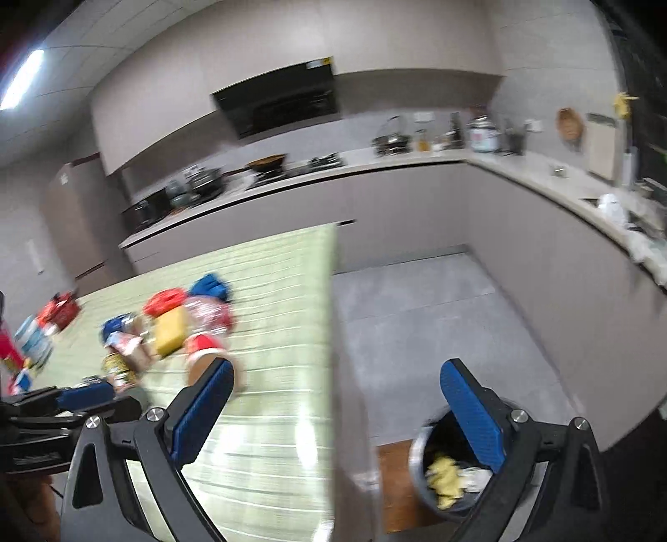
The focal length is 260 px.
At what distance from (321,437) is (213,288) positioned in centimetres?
33.9

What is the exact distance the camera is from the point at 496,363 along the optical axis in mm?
1108

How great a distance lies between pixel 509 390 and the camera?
96.7 cm

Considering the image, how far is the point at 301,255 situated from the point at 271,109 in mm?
1841

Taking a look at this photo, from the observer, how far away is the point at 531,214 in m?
0.96

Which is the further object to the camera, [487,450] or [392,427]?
[392,427]

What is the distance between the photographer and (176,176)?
6.547ft

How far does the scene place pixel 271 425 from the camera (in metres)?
0.24

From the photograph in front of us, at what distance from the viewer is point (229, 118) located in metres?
1.61

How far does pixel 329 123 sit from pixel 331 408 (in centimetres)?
217.3

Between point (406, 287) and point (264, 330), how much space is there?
152.4 cm

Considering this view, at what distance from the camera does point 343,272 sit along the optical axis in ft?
6.78

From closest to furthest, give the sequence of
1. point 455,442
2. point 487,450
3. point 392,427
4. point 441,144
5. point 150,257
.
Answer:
1. point 487,450
2. point 455,442
3. point 392,427
4. point 441,144
5. point 150,257

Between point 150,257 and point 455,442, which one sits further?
point 150,257

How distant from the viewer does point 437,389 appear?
1.10 metres

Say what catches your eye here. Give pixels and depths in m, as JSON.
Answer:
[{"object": "bin", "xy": [448, 471], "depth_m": 0.441}]

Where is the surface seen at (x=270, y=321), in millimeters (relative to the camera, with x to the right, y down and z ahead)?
(-98, 51, 375)

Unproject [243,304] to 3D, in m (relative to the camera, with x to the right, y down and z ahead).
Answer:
(-0.160, 0.030, 0.425)
